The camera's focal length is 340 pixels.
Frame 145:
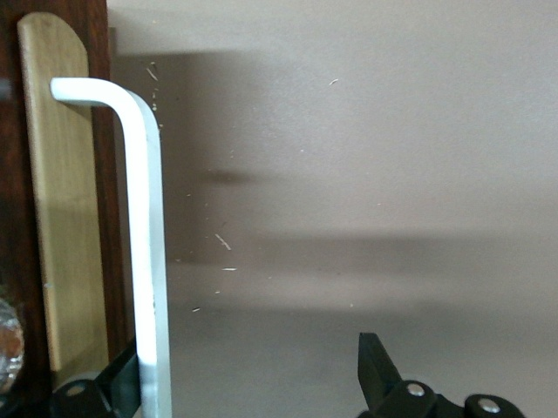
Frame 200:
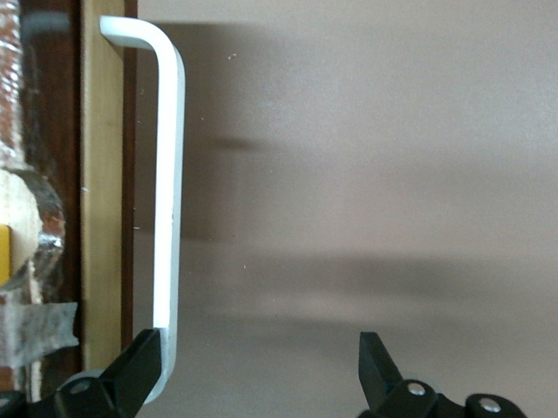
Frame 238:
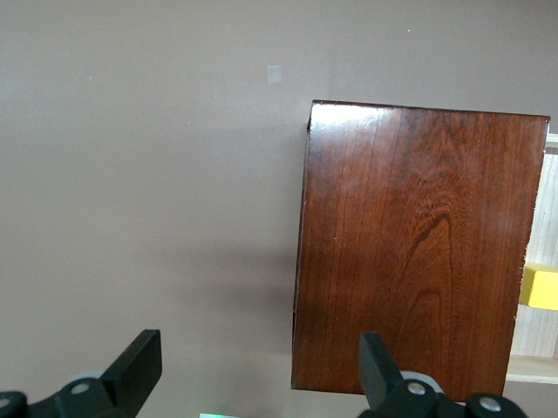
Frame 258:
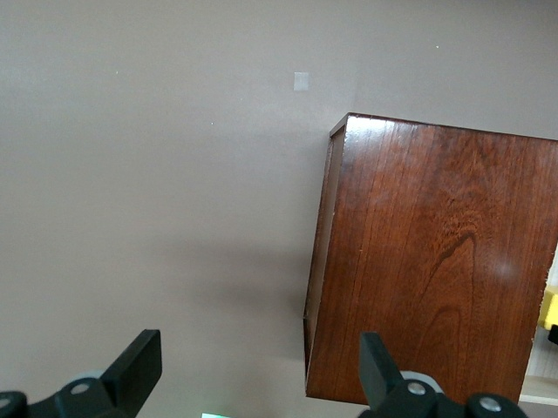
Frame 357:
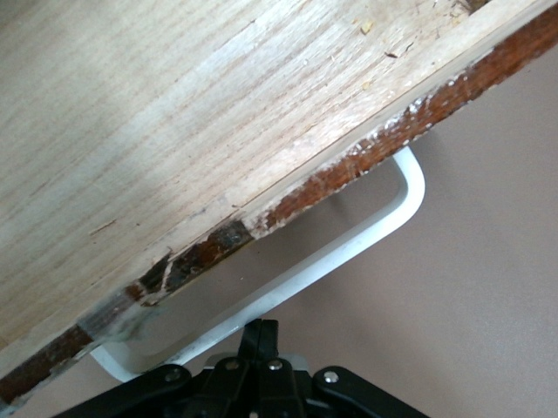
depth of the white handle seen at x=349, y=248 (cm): 14.7
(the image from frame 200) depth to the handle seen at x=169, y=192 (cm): 14.4
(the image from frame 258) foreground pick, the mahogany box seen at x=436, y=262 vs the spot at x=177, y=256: mahogany box seen at x=436, y=262
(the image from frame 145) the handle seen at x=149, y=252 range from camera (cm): 11.7
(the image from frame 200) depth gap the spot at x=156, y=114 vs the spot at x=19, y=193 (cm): 10.8
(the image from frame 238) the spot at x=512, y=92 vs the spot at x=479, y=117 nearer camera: spot at x=479, y=117
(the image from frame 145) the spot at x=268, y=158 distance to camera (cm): 26.3
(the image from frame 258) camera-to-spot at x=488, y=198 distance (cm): 37.3
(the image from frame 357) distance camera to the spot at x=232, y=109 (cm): 16.0
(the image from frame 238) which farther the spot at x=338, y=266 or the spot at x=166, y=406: spot at x=166, y=406
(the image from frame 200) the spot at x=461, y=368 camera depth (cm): 28.7
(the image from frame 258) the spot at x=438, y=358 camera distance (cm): 40.0
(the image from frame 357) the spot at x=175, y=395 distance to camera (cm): 10.5
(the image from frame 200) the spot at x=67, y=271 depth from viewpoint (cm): 12.8
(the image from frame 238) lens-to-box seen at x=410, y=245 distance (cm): 38.1
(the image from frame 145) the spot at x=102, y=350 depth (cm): 14.2
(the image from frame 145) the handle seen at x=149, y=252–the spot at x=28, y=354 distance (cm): 5.6
